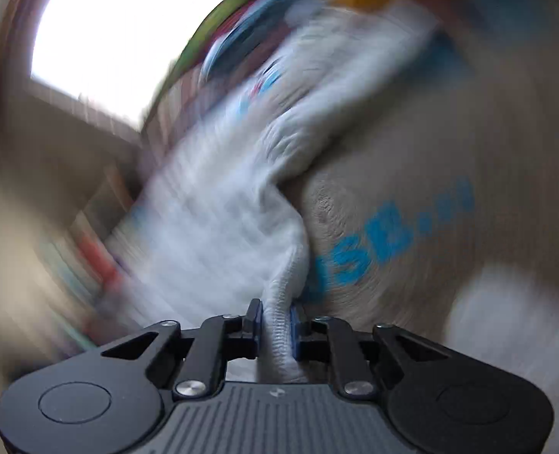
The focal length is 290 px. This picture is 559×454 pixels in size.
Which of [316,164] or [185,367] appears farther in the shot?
[316,164]

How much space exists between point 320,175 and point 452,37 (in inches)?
6.65

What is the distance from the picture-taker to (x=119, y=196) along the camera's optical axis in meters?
1.68

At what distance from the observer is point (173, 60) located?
1.44 metres

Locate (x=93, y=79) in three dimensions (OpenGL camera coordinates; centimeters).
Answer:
(-131.1, 106.7, -151.2)

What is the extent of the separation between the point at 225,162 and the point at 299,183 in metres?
0.30

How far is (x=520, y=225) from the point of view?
7.9 centimetres

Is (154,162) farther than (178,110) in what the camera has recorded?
Yes

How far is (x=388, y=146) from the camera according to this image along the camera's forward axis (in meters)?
0.17

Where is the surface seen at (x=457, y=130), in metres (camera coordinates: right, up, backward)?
(0.095, 0.052, -0.126)

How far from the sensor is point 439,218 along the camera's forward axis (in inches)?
4.50

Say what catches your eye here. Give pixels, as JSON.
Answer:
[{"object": "ribbed hem", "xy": [279, 324]}]

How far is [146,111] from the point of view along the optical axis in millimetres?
1639

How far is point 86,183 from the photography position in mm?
2009

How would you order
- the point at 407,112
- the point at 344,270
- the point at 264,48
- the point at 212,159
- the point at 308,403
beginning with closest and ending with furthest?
the point at 308,403
the point at 344,270
the point at 407,112
the point at 212,159
the point at 264,48

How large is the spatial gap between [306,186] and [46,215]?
237.6 cm

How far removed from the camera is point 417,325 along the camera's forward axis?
0.10 meters

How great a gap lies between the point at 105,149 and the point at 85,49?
31.83 inches
